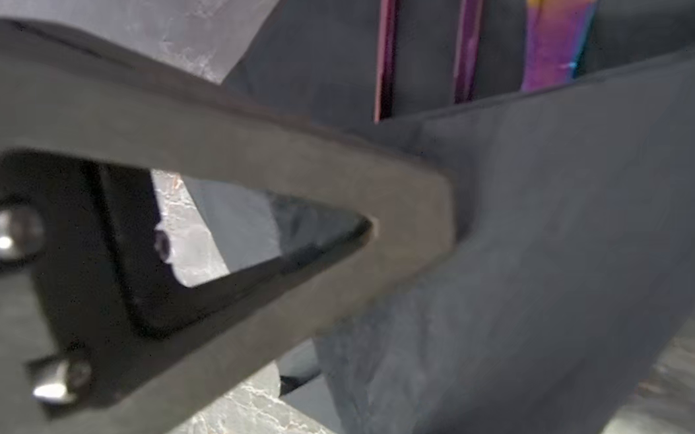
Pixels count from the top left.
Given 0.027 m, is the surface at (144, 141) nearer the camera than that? no
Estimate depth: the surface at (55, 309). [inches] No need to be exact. I'd estimate 3 in.
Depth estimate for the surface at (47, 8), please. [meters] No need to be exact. Somewhere near 0.26 m.
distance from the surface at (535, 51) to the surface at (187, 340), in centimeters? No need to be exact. I get 9 cm.
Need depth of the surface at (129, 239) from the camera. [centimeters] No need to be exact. The surface at (129, 239) sits about 9 cm away.
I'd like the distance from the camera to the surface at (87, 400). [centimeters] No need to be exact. Maybe 8 cm.
